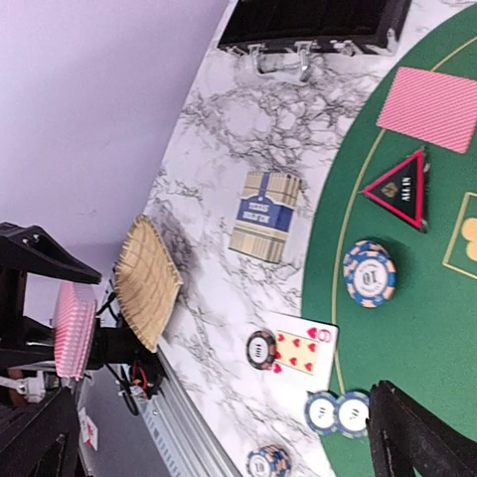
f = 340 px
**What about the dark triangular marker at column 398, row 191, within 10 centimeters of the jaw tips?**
No.

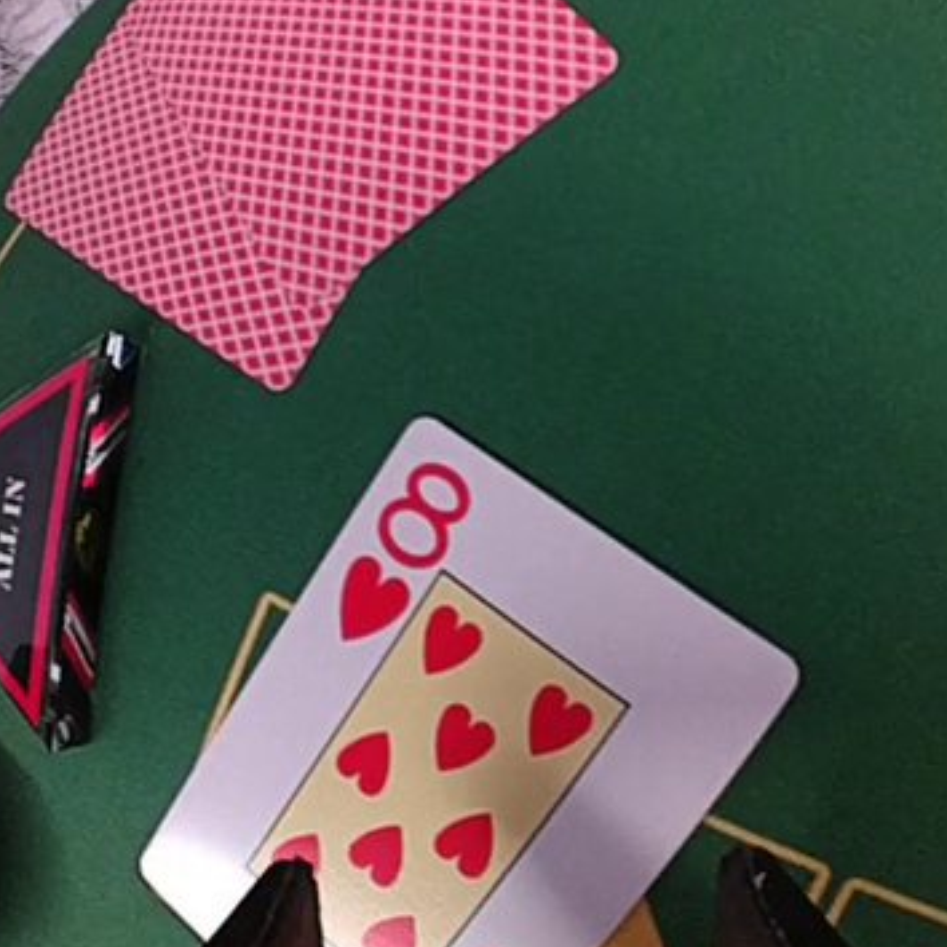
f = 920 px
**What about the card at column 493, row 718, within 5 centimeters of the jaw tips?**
Yes.

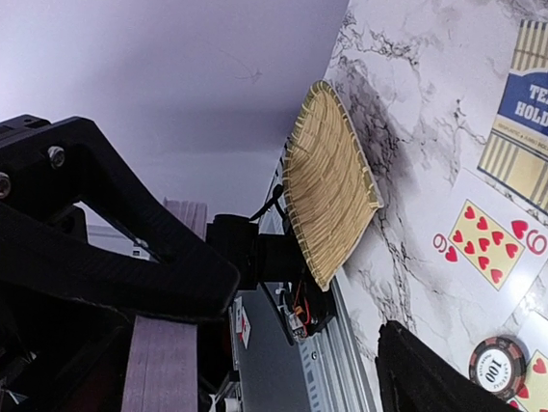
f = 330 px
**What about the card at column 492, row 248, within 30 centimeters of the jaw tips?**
Yes.

